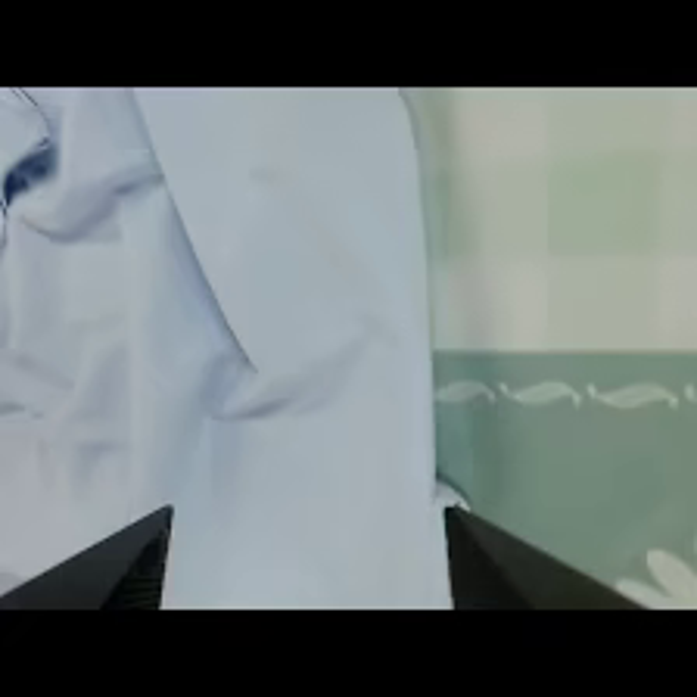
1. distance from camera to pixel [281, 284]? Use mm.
347 mm
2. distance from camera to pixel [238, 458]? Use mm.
384 mm
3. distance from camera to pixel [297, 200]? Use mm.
331 mm
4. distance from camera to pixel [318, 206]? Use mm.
328 mm
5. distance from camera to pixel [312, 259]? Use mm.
337 mm
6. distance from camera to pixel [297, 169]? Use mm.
327 mm
